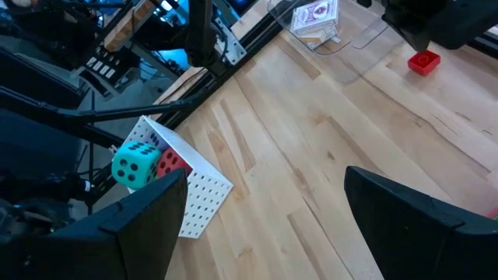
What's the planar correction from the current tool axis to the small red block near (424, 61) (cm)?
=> Right by 27.7 centimeters and up by 3.1 centimeters
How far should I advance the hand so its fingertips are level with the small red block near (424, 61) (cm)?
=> 32.9 centimeters
